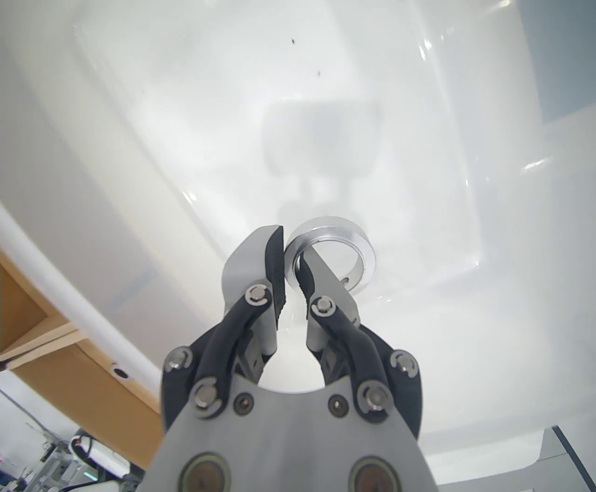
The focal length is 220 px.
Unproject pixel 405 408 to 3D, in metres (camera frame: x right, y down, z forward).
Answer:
(0.032, 0.045, 0.060)

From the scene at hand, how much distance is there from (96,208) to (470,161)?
0.846 feet

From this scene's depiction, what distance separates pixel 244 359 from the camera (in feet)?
0.251

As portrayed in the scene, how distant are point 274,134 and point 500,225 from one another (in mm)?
160

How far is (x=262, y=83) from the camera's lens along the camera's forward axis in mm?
124

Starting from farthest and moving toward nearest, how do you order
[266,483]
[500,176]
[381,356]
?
[500,176]
[381,356]
[266,483]

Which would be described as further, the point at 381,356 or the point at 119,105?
the point at 119,105

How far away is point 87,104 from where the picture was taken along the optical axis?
0.139 meters

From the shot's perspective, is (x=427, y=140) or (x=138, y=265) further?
(x=138, y=265)

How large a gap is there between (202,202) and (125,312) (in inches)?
3.77

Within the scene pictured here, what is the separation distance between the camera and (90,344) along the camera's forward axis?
0.869ft

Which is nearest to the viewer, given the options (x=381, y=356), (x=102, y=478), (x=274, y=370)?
(x=381, y=356)

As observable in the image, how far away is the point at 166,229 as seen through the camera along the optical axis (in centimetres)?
17.6

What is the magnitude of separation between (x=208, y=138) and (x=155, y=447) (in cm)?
43.0

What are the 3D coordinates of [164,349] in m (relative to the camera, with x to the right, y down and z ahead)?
(-0.096, 0.076, 0.166)

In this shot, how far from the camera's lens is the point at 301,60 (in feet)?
0.384

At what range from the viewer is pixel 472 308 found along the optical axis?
0.171m

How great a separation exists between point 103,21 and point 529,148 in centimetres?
26.5

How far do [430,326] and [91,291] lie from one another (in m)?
0.257

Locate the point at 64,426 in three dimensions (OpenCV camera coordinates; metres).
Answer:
(-2.621, 2.057, 2.266)

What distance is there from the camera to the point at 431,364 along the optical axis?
20.4 centimetres

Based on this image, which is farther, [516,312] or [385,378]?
[516,312]

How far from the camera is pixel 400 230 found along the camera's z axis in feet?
0.498
